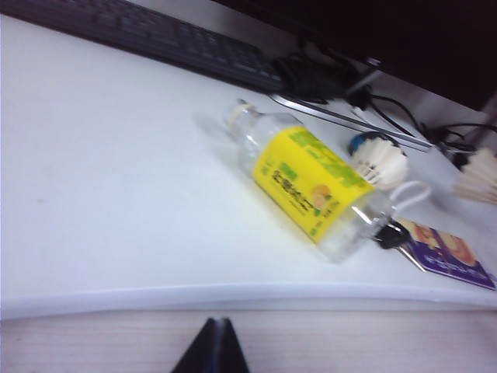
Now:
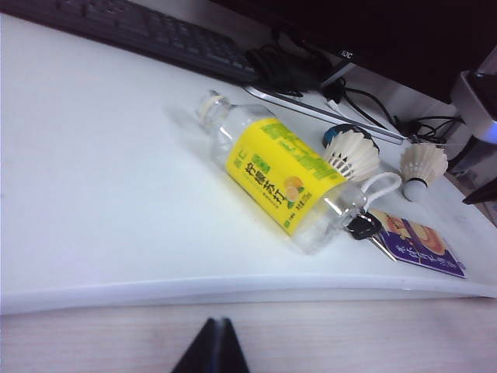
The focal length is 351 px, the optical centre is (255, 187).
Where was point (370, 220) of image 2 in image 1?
[398, 229]
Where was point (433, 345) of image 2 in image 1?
[463, 359]
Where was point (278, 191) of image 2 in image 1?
[305, 199]
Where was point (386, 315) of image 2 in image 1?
[414, 327]
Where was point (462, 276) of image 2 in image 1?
[493, 288]
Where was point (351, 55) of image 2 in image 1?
[379, 63]
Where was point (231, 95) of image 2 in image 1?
[257, 104]
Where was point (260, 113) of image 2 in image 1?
[288, 121]
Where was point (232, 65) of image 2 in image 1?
[259, 74]
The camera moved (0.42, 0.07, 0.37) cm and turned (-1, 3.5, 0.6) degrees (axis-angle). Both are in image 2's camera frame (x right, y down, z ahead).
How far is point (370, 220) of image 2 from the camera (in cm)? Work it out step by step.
Match in image 1: (398, 229)
Lens distortion: small
Corrected for the turn = (398, 229) rotated by (1, -3.5, -0.6) degrees = (374, 221)
Disparity in x = 374 - 370 = 4 px, too small to triangulate
Depth ~ 32.6 cm
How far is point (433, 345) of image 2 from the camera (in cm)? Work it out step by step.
Match in image 1: (463, 359)
Lens distortion: small
Corrected for the turn = (463, 359) rotated by (1, -3.5, -0.6) degrees = (435, 344)
Disparity in x = 435 - 433 = 2 px, too small to triangulate
Depth ~ 35.6 cm
